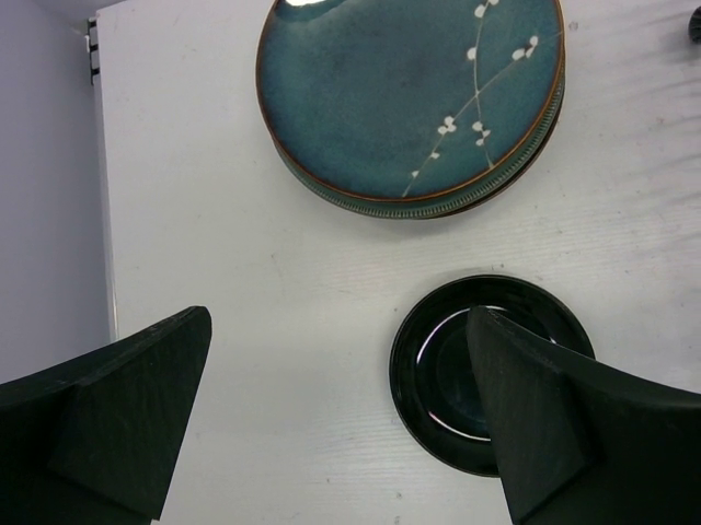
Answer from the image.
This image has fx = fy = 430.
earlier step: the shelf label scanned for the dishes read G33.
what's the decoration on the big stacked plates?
the top one has thin pale stems with little white buds or leaves.
Tell me the gap between the fingertips and the black plate @ <449, 372>. Reply in plain English.
22.1 cm.
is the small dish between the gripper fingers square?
no, that dish is round.
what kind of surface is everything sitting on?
it's a flat white surface with some faint marks on it.
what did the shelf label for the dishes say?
it said G33.
